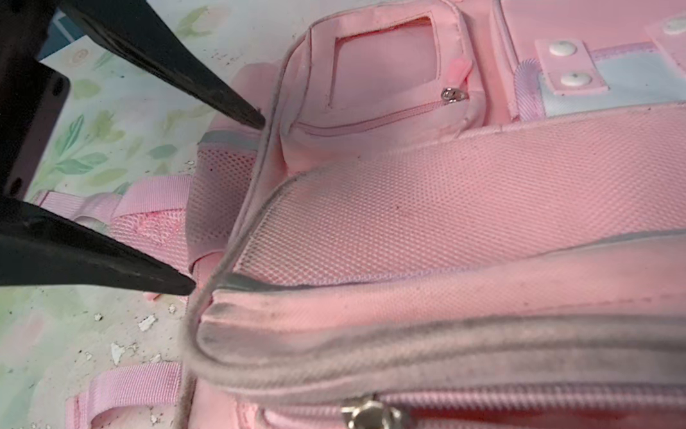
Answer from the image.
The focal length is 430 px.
The spot at (x=347, y=371) appears at a camera distance of 0.10 m.
Checking the spot at (x=664, y=313) against the spot at (x=518, y=65), the one with less depth is the spot at (x=664, y=313).
In this image, the depth of the spot at (x=169, y=118) is roughly 0.42 m.
Taking depth into account, the spot at (x=578, y=232) and the spot at (x=518, y=65) are 0.14 m apart.
In the real scene, the spot at (x=169, y=118) and the spot at (x=347, y=371) are separated by 0.38 m, point to point.
